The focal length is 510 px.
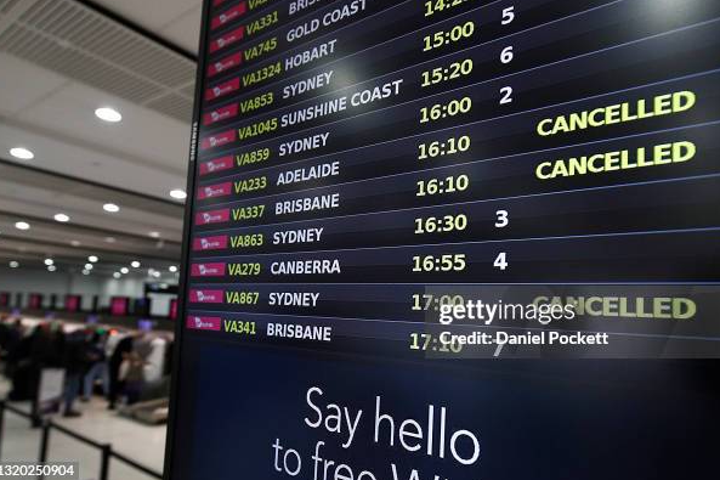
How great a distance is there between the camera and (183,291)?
1.50 metres

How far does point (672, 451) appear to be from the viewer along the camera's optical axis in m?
0.65

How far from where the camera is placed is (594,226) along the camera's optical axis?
2.50ft

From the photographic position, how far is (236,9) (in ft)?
5.13

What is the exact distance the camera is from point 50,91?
431cm

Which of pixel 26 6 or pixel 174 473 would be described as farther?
pixel 26 6

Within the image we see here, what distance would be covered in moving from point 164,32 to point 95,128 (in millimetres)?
2447

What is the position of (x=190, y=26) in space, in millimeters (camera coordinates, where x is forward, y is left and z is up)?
(3126, 1040, 1307)

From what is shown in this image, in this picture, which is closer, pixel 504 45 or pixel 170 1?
pixel 504 45

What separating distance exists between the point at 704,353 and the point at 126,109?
4921 millimetres

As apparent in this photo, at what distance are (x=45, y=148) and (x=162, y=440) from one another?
3967 mm

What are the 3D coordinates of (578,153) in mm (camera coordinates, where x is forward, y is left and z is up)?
(800, -341, 135)

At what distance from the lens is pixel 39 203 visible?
9.27 m

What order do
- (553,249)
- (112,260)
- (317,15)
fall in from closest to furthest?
(553,249), (317,15), (112,260)

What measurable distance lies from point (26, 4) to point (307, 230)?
2.81 metres

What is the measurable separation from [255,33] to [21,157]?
6.34 m

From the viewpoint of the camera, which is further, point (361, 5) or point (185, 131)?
point (185, 131)

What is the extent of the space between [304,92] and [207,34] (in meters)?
0.58

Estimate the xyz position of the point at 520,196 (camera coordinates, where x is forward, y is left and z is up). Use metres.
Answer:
(0.86, -0.27, 0.07)

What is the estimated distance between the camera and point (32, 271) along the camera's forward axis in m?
27.0

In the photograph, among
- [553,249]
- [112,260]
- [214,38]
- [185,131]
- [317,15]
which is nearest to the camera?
[553,249]

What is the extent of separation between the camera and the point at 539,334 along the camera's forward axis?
2.56 ft

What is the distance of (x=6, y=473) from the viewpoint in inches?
178
